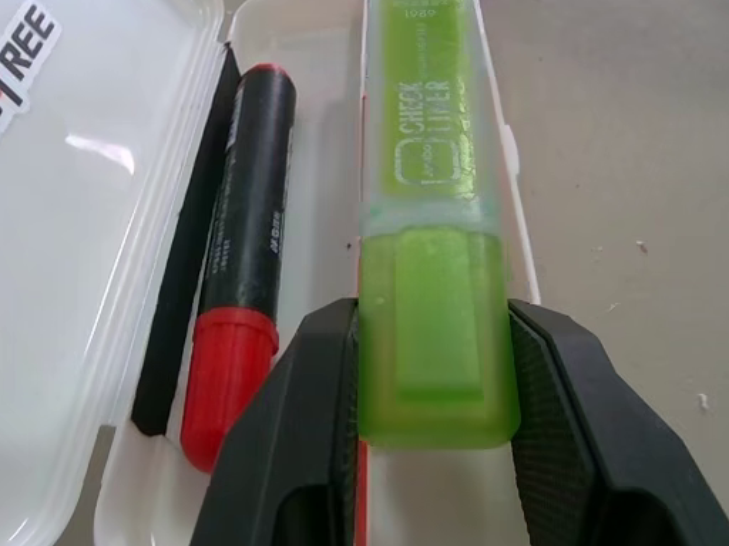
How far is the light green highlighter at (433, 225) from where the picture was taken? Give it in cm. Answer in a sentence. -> From the viewpoint of this photo, the light green highlighter at (433, 225) is 10.3cm away.
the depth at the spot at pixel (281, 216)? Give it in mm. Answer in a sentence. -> Looking through the camera, the spot at pixel (281, 216) is about 149mm away.
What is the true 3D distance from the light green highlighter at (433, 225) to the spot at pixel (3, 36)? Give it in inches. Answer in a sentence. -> The distance of the light green highlighter at (433, 225) from the spot at pixel (3, 36) is about 4.5in.
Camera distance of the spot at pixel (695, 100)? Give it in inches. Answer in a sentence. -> The spot at pixel (695, 100) appears at a camera distance of 6.9in.
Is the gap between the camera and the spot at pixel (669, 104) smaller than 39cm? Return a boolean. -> True
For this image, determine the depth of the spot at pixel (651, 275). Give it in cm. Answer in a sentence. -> In this image, the depth of the spot at pixel (651, 275) is roughly 13.9cm.
